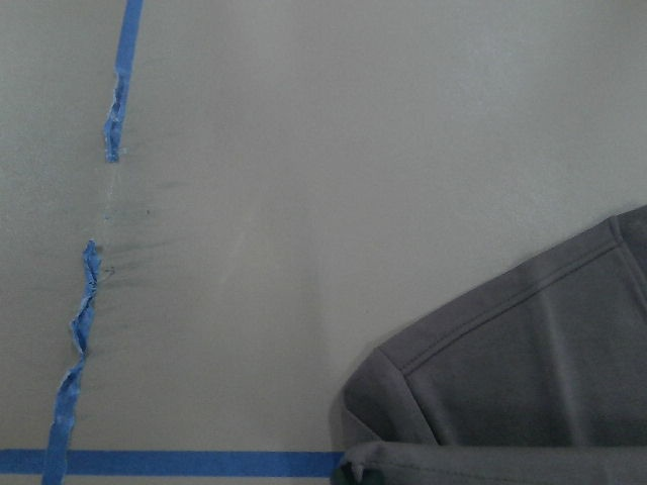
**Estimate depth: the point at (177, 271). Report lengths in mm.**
Around 230 mm

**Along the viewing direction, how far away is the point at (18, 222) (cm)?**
Around 23.9 cm

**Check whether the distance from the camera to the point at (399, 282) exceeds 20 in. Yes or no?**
No

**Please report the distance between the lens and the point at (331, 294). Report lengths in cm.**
Around 22.7 cm

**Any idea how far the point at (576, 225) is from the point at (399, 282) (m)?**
Around 0.096 m

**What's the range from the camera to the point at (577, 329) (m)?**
Around 0.220 m

